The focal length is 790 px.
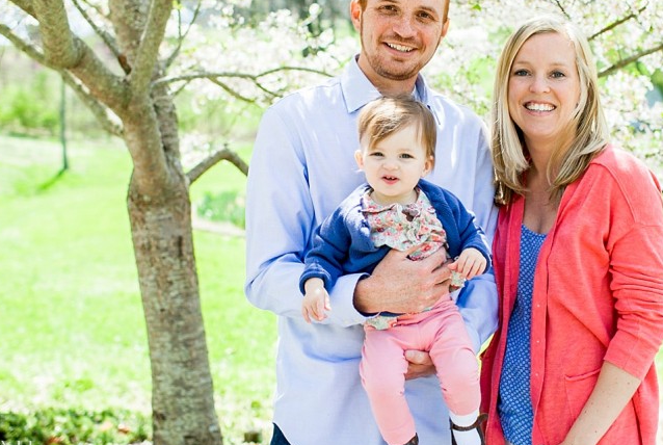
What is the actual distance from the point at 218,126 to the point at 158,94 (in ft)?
28.0

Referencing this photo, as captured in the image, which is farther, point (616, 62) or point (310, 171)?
point (616, 62)

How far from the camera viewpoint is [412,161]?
175 centimetres

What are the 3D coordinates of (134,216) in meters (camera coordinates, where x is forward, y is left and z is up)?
(3.48, 0.84, 0.03)

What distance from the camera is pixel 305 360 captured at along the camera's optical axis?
6.15ft

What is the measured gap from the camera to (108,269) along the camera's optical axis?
29.7 ft

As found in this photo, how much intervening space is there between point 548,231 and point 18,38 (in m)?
2.27

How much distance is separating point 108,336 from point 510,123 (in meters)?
5.60

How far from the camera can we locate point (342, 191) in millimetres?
1938

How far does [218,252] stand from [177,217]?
5.56 m

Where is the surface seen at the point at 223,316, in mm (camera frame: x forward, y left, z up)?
(7365, 968, -852)

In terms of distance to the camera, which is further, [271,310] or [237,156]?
[237,156]

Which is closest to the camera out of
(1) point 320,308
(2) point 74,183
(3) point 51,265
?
(1) point 320,308

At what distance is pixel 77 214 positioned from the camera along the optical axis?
36.9 feet

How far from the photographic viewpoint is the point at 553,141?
1894 millimetres

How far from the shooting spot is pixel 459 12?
374 cm

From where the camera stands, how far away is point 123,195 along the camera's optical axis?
11.9 meters

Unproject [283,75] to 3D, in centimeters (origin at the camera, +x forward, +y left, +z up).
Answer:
(418, 25, 77)

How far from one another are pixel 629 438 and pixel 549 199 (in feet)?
1.92

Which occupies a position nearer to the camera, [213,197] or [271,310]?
[271,310]

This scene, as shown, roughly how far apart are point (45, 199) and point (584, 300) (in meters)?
11.5

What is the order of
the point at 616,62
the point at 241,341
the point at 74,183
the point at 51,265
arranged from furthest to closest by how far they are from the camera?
the point at 74,183
the point at 51,265
the point at 241,341
the point at 616,62

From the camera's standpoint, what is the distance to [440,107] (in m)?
2.04
